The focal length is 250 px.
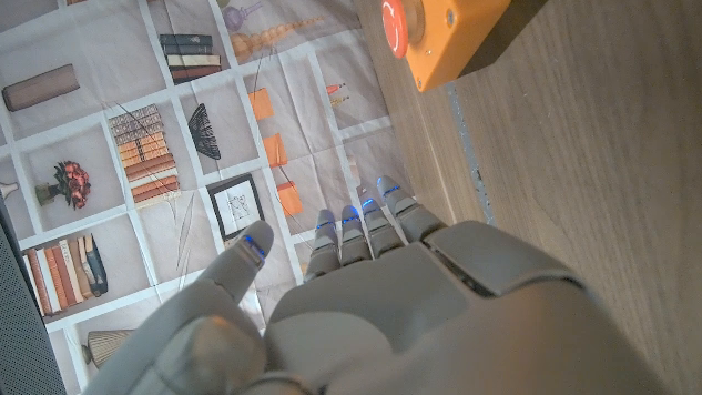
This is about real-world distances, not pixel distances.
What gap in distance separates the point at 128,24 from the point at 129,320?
1.864ft

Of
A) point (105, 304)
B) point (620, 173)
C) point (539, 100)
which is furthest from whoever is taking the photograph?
point (105, 304)

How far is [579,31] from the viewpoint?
0.140 meters

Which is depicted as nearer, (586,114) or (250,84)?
(586,114)

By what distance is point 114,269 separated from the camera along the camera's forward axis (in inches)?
19.96

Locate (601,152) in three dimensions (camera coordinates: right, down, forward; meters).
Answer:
(0.145, -0.024, 0.149)

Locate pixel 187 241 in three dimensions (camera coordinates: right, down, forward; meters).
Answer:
(-0.344, 0.085, 0.512)

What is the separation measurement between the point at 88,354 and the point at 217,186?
1.382 ft

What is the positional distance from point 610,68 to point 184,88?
63.4 cm

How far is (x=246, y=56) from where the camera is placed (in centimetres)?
52.2

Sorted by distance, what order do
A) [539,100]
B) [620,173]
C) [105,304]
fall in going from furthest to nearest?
[105,304]
[539,100]
[620,173]

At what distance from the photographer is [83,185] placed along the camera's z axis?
50.9 cm

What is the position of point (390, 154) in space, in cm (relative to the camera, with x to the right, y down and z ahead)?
(8.4, -8.3, 53.3)

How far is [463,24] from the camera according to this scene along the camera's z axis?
138 mm

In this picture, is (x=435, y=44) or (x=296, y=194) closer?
(x=435, y=44)

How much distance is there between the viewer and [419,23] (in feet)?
0.536

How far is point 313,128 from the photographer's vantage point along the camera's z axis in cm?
52.5

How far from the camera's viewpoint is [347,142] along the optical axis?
1.733ft

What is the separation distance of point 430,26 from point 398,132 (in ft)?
1.164

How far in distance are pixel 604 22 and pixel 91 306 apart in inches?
32.36

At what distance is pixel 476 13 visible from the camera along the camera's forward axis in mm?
135

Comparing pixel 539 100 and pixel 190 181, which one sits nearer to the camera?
pixel 539 100

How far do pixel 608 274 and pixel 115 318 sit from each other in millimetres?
768
